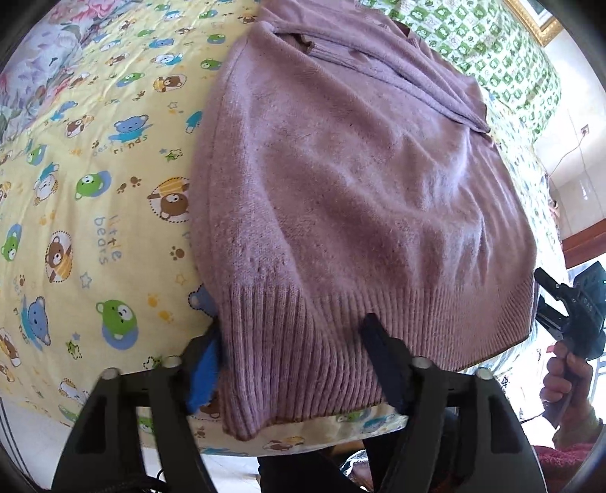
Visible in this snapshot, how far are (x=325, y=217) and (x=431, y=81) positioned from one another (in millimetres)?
329

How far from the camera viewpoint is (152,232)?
0.347 ft

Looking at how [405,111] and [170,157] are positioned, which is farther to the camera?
[405,111]

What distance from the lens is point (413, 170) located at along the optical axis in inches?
6.80

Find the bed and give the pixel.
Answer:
[95,212]

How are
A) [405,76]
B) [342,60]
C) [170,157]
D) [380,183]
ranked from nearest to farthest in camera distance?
[170,157] < [380,183] < [342,60] < [405,76]

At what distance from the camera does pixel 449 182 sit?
0.623 ft

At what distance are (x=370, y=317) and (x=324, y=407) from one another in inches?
2.14

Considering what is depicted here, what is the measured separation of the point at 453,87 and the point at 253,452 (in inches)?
21.83

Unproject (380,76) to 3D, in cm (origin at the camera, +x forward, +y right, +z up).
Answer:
(21.9, 10.4, 22.5)

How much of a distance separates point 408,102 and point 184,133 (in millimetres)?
263

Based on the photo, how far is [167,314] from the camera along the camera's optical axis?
0.098m

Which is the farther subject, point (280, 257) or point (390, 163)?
point (390, 163)

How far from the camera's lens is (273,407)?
98mm

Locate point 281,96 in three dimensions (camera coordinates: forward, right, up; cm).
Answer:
(15.4, -1.3, 12.4)

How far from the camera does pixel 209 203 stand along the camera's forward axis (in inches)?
4.11

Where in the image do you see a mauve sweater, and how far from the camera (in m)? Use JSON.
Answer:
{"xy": [360, 182], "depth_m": 0.147}

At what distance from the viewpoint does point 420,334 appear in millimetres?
134

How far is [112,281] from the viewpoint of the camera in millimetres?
92
